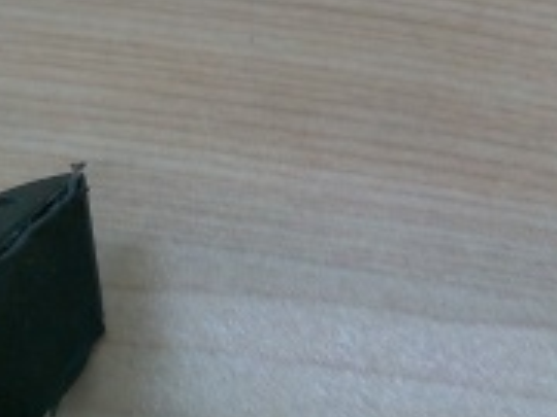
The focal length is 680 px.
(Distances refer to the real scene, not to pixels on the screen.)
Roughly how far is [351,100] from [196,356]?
0.05 metres

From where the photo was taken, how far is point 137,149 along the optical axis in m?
0.11

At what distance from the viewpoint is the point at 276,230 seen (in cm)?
10.1

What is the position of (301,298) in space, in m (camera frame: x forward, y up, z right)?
(0.096, -0.012, 0.004)

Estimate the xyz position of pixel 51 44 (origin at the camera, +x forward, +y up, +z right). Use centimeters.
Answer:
(11.9, 2.8, -3.9)

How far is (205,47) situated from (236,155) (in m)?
0.02

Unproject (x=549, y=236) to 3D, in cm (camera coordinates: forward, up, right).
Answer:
(9.5, -0.4, 3.9)

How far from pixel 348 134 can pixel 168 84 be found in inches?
1.23

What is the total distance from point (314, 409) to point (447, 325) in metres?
0.02

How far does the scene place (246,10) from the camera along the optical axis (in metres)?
0.12

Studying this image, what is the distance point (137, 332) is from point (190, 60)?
0.05 metres

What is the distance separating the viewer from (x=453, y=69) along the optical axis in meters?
0.11

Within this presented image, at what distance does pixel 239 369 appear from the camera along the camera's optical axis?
94 millimetres

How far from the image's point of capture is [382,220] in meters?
0.10

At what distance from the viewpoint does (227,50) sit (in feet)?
0.38

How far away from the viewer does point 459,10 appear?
112 millimetres

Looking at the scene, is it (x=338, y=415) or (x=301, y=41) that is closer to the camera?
(x=338, y=415)

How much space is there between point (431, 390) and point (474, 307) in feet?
0.04

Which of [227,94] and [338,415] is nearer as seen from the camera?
[338,415]

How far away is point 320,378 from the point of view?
0.09 m
